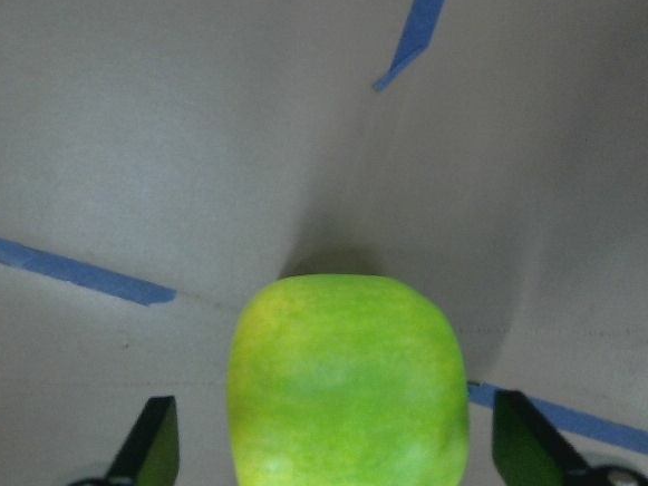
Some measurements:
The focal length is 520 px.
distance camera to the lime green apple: 13 centimetres.
